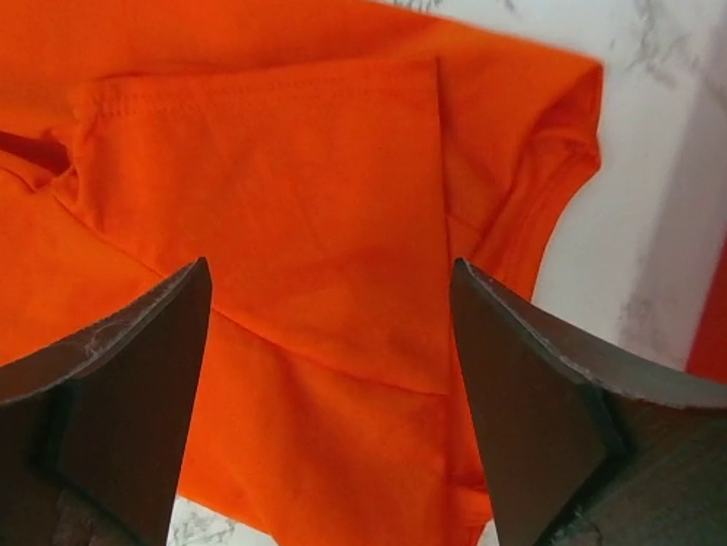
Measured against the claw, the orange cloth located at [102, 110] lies left.
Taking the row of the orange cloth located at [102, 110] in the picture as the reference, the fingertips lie below it.
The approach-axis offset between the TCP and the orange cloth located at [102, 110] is 0.10 meters.
